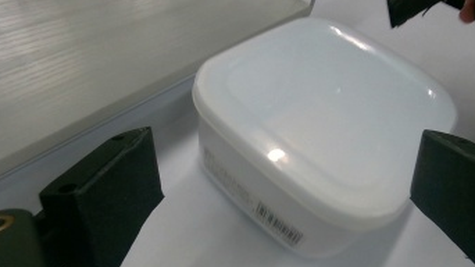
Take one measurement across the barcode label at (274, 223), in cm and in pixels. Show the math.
Real span ≈ 2.6 cm
Endpoints: (256, 209), (298, 241)
Apparent span = √((298 - 256)² + (241 - 209)²) = 53 px
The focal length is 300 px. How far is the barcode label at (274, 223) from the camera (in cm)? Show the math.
Distance = focal length × real span / apparent span = 300 × 2.6 / 53 = 14.7 cm
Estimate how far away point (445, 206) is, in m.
0.085
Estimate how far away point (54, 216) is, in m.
0.066
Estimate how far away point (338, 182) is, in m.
0.118
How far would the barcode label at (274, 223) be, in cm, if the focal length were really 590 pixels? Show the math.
Distance = focal length × real span / apparent span = 590 × 2.6 / 53 = 28.9 cm
